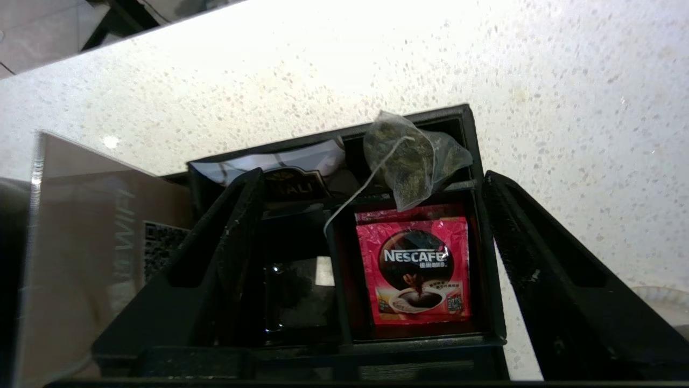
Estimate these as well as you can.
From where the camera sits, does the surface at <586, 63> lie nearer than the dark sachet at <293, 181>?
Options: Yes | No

No

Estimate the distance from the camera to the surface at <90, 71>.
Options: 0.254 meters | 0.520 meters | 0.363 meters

0.363 meters

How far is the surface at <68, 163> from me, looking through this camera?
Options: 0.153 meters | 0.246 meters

0.153 meters

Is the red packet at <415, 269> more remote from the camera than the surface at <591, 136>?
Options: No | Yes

No

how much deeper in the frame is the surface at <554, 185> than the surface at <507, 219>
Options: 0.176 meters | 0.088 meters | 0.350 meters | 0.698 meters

0.176 meters

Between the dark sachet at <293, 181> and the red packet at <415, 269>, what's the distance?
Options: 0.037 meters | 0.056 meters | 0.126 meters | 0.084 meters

0.084 meters

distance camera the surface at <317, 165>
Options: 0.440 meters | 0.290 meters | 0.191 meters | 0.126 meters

0.191 meters

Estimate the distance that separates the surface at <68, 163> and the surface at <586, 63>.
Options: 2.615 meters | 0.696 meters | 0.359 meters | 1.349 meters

0.359 meters

